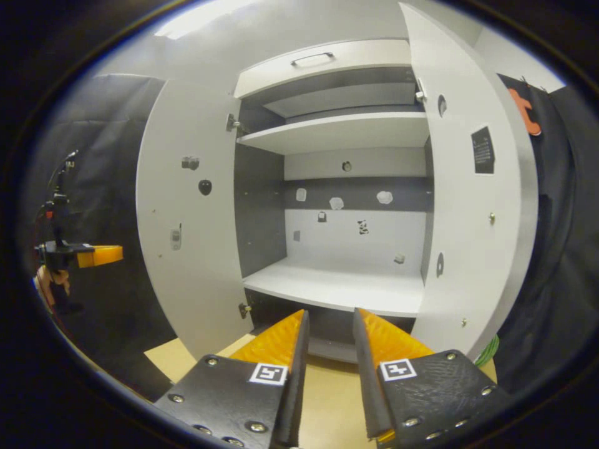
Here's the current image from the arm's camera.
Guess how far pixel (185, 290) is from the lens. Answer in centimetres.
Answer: That's 40.8 centimetres.
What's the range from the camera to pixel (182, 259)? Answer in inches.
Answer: Roughly 16.1 inches from the viewpoint.
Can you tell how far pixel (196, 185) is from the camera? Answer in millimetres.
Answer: The depth is 438 millimetres.
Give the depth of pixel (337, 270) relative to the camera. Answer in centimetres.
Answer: Close to 62.9 centimetres.
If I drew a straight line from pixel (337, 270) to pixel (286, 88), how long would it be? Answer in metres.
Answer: They're about 0.663 metres apart.
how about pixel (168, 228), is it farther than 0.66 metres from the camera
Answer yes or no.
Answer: No
